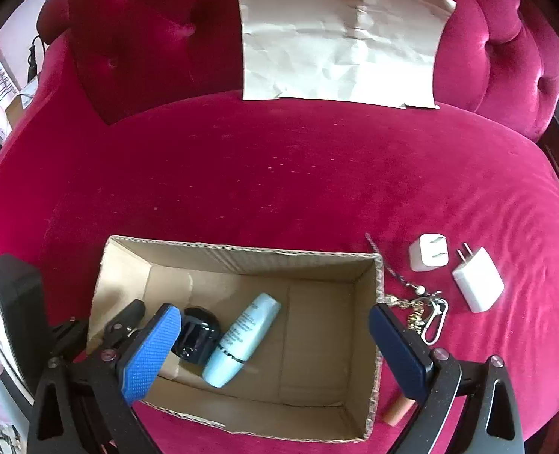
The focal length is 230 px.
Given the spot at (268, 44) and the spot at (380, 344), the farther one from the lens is the spot at (268, 44).
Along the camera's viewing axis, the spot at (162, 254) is 0.171 m out.
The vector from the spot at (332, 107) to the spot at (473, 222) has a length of 0.230 m.
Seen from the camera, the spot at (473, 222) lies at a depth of 0.192 m.
